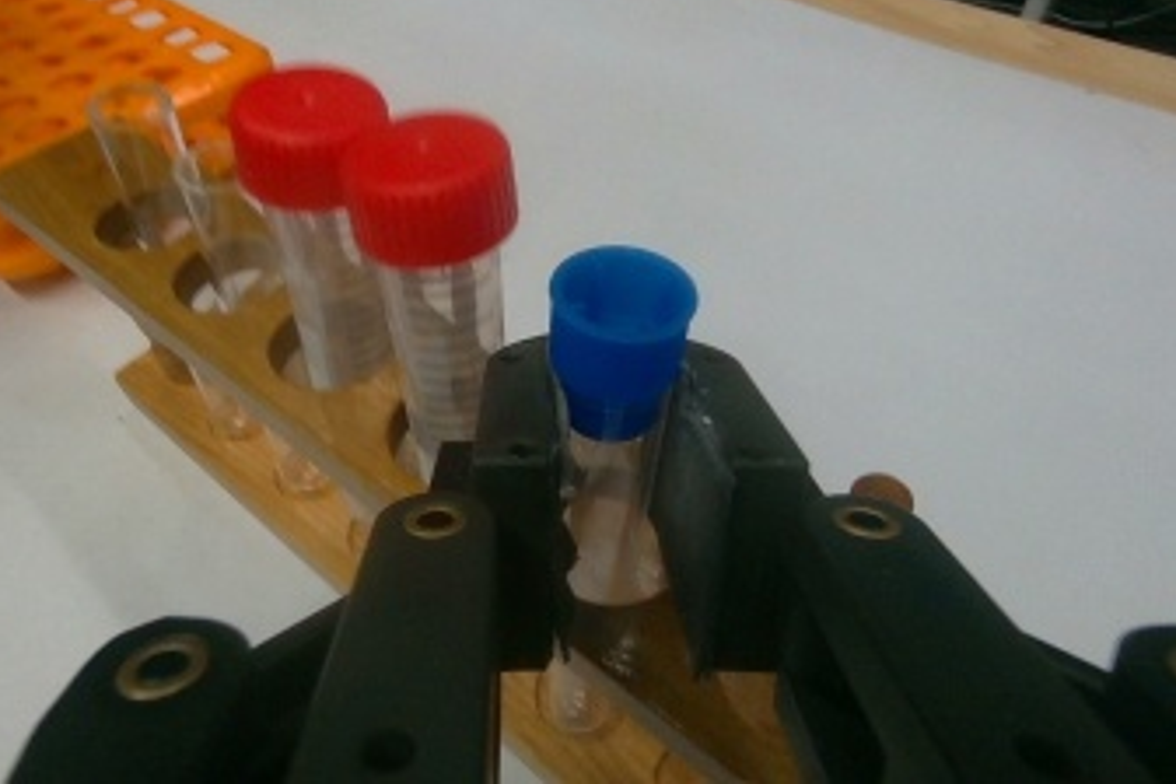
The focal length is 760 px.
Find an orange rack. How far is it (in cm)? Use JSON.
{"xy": [40, 29], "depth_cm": 30.5}
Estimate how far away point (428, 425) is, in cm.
9.9
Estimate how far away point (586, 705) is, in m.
0.144
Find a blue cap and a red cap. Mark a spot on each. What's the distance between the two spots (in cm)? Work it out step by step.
Blue cap: pixel (621, 292), depth ≈ 7.7 cm
Red cap: pixel (425, 169), depth ≈ 8.8 cm
Offset in the image plane ≈ 2.6 cm
Depth offset = 8.8 - 7.7 = 1.1 cm
Total distance = √(offset in the image plane² + depth offset²) = √(2.6² + 1.1²) = 2.8 cm
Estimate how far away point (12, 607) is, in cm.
19.4
